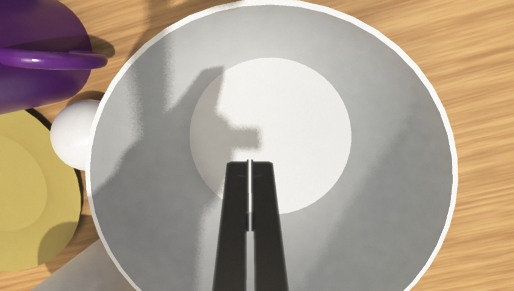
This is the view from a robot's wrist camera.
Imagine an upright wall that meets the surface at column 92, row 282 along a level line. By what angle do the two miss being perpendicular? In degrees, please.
around 83°

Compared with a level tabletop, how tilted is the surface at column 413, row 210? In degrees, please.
around 84°

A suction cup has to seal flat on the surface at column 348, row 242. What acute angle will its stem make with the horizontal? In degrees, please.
around 12°

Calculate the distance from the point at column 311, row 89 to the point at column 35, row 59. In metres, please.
around 0.188 meters

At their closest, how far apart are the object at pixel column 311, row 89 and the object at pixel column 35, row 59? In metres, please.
around 0.039 meters

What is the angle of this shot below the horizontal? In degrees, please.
around 74°

